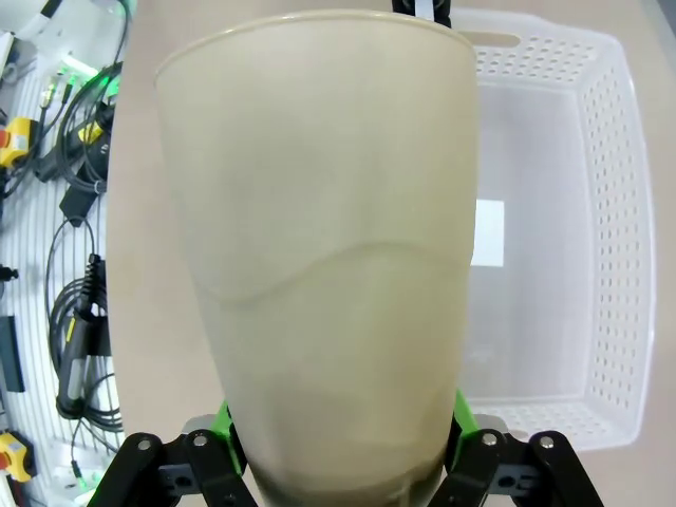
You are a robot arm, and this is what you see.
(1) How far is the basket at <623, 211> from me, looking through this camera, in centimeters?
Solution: 21.1 cm.
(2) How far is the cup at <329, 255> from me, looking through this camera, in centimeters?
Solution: 6.8 cm.
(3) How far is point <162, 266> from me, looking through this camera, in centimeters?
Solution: 31.9 cm.
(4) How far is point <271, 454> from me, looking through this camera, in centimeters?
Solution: 9.2 cm.
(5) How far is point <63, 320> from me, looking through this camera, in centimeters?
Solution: 47.4 cm.
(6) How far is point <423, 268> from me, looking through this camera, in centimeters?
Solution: 7.4 cm.
